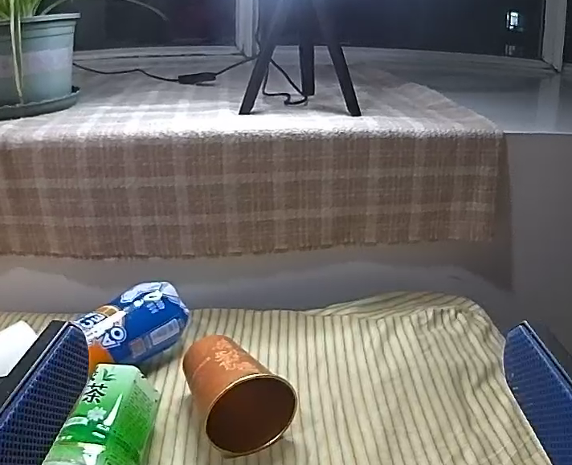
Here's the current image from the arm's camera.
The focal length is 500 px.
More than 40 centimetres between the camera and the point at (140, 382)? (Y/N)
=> N.
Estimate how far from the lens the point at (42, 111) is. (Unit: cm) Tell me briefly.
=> I'd estimate 51.6 centimetres.
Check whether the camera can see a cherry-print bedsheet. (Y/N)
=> N.
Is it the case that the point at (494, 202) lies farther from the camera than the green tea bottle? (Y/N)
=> Y.
